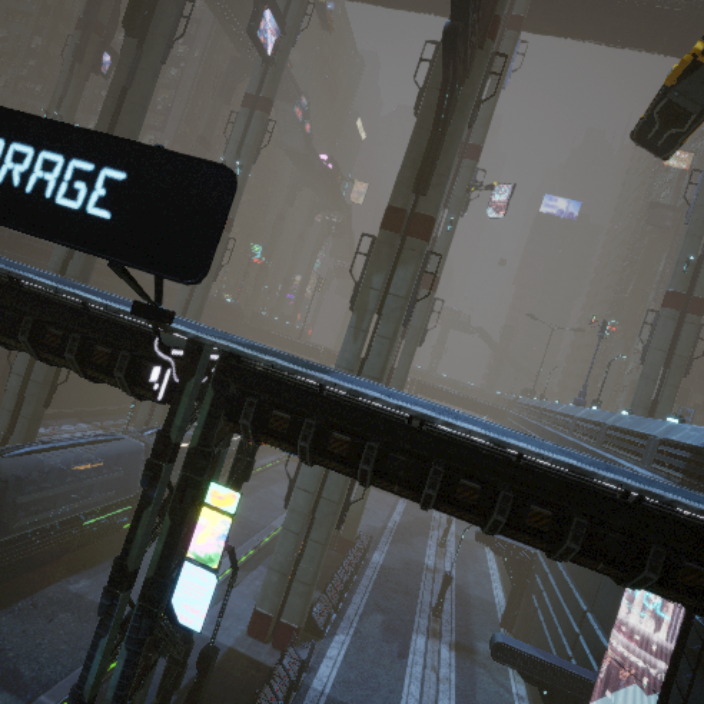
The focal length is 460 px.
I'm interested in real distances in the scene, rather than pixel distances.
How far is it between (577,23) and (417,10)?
41.9ft

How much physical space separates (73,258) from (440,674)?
86.4 feet

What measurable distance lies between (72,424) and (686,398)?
6081 cm

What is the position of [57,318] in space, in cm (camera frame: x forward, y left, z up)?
(1082, 669, 77)

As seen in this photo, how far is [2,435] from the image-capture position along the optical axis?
916 inches

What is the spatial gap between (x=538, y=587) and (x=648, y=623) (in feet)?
38.0

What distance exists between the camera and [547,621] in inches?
843

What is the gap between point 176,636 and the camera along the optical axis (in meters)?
11.8

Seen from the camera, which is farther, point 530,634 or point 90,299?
point 530,634

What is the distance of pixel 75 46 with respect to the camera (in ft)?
119

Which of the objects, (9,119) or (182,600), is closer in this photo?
(9,119)

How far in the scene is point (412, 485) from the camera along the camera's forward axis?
9.07 metres

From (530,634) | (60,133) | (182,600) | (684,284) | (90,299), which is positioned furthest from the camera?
(684,284)

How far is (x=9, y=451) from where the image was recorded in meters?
18.2

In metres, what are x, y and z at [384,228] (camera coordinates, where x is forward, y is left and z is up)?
(19.49, -1.42, 5.28)

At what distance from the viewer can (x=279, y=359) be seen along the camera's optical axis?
32.0ft

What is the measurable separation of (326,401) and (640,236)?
74540mm

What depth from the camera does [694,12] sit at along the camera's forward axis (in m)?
29.3

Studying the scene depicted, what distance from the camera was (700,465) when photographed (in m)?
14.3

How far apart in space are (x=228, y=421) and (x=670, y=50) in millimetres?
41952

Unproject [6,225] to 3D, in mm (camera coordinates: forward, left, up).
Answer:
(8371, 6058, 2229)

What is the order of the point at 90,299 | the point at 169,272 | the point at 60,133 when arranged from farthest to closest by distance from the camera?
the point at 90,299, the point at 60,133, the point at 169,272
